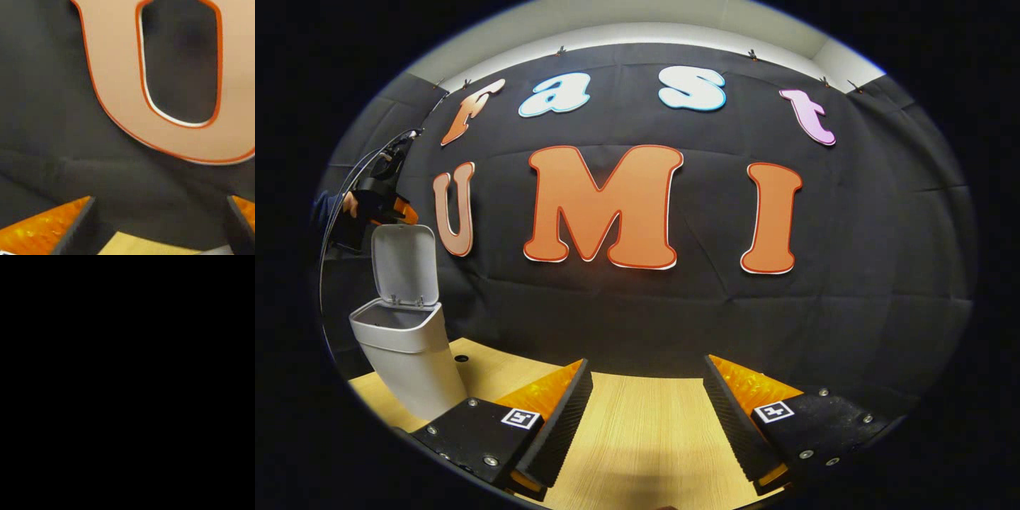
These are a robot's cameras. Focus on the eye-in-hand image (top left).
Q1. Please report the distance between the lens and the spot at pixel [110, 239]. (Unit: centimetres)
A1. 69.9 centimetres

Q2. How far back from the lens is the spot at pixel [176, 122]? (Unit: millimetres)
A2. 389 millimetres

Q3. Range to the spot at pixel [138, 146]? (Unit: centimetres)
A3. 45.9 centimetres

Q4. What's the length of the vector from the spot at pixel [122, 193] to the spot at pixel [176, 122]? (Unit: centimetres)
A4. 23.1 centimetres

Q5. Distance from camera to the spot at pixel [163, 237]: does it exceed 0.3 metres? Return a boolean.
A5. True

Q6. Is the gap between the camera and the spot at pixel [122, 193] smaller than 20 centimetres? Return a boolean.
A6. False

